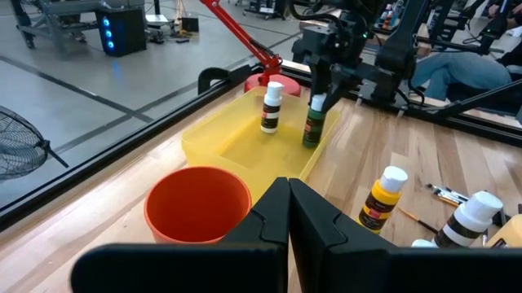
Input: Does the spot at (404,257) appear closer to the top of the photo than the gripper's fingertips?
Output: no
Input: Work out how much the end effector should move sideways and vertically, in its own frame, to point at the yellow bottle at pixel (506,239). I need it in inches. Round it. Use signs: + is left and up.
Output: (-8, -4)
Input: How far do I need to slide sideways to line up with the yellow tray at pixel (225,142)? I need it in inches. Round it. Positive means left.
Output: 3
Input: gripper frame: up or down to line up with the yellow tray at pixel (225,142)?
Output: down
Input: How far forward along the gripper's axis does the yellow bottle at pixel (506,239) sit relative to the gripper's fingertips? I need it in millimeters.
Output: 92
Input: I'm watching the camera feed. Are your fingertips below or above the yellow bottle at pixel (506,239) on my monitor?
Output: above
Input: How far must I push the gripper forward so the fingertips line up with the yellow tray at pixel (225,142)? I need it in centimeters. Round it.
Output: 37
